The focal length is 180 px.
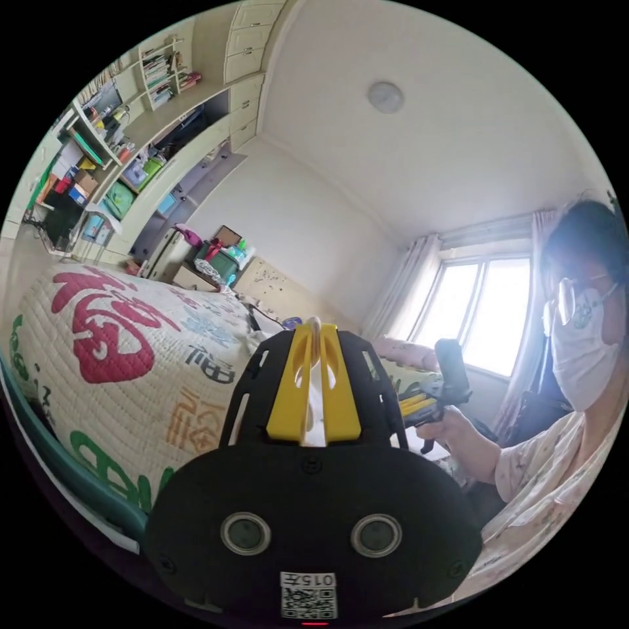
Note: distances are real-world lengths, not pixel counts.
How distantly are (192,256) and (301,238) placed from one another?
6.168 ft

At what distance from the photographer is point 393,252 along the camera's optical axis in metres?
3.88

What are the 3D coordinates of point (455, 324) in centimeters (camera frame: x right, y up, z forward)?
(209.9, -5.7, 236.8)

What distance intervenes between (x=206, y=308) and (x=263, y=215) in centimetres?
287.3

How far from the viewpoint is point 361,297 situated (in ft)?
12.23

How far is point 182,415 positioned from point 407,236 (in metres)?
4.54

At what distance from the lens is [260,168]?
8.816ft

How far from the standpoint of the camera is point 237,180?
258.5cm

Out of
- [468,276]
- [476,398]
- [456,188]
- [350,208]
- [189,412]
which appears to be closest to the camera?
[189,412]

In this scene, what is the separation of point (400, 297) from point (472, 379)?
1.86 metres

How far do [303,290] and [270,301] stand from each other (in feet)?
2.01

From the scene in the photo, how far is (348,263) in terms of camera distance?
3543 millimetres

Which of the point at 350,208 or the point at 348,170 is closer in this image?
the point at 348,170

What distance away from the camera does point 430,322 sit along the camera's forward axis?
9.271 feet

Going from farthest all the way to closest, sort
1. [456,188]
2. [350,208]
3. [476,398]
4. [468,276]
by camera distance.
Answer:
[350,208]
[468,276]
[456,188]
[476,398]

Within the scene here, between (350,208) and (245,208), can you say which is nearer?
(245,208)

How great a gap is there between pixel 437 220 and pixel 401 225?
816 millimetres

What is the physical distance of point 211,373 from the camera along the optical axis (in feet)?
0.89

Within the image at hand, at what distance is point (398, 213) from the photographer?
10.412ft

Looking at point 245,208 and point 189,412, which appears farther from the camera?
point 245,208

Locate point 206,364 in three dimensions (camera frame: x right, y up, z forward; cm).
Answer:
(-19.4, -7.6, 28.3)

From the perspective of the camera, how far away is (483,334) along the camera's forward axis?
1.89m

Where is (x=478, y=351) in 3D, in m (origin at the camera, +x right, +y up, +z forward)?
(2.121, -0.402, 1.863)
